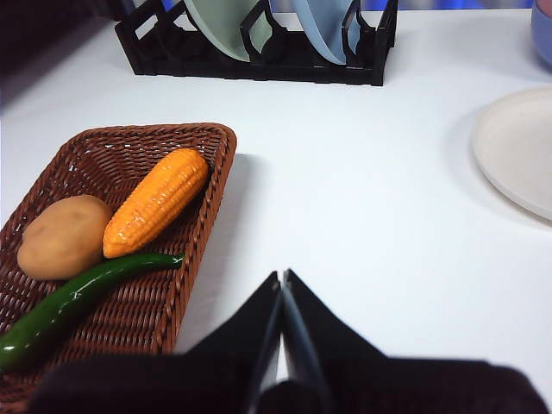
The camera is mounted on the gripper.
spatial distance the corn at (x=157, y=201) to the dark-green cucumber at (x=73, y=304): 10.3 cm
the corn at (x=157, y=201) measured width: 4.3 cm
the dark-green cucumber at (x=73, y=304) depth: 30.4 cm
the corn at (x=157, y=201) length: 12.8 cm
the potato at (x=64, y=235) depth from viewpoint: 31.2 cm
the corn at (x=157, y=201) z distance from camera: 34.2 cm
